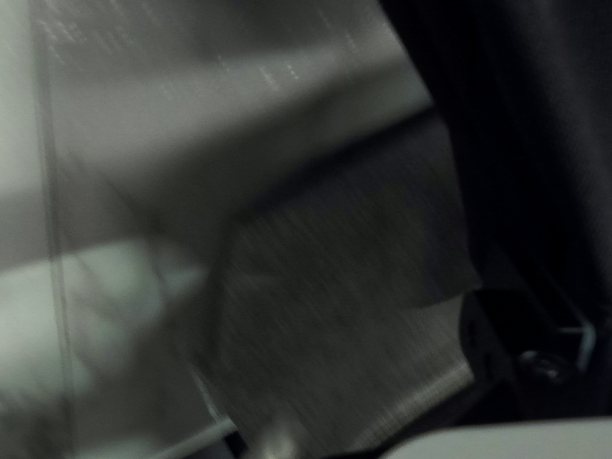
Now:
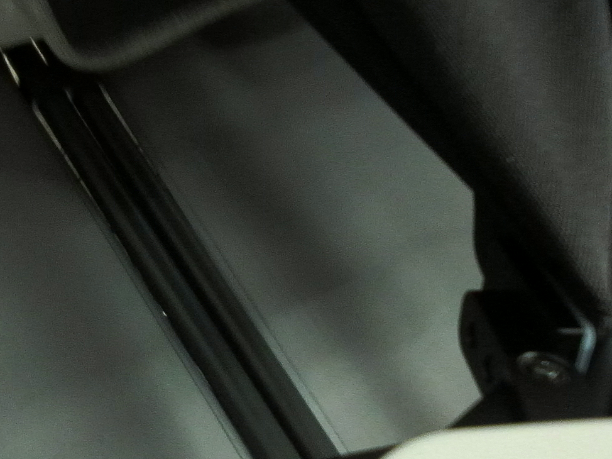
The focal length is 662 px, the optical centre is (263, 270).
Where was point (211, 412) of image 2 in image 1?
out of view
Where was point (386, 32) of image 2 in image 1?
moved
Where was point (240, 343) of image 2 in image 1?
out of view
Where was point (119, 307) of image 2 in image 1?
out of view
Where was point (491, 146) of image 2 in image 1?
moved
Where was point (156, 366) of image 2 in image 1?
out of view
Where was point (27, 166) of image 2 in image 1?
out of view
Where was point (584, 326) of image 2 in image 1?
on the gripper
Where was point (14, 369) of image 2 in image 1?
out of view
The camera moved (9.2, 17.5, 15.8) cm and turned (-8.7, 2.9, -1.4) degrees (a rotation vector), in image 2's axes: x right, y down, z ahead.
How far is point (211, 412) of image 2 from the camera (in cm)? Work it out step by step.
Match in image 1: out of view, so can't triangulate
Depth: about 33.1 cm
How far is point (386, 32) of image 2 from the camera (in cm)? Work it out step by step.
Match in image 1: it moved, so can't triangulate
Depth: about 11.6 cm
